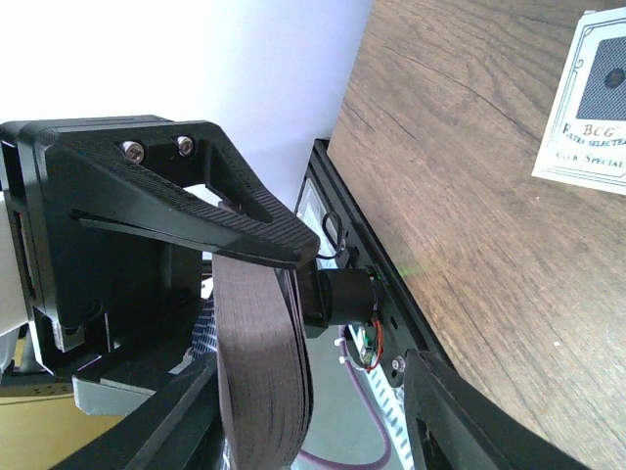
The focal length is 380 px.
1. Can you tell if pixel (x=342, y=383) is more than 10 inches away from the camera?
yes
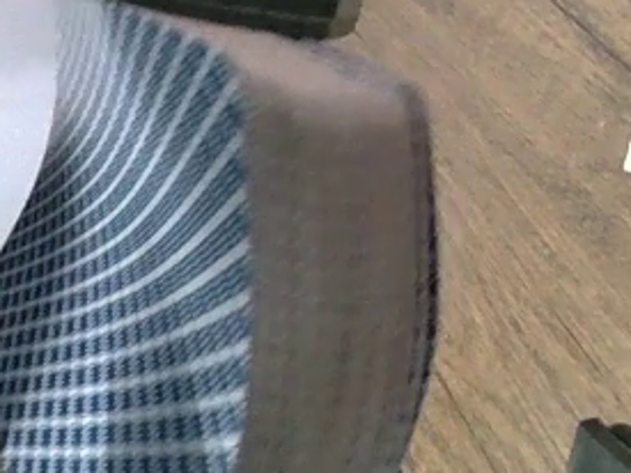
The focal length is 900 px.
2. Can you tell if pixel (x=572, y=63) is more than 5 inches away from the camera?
yes
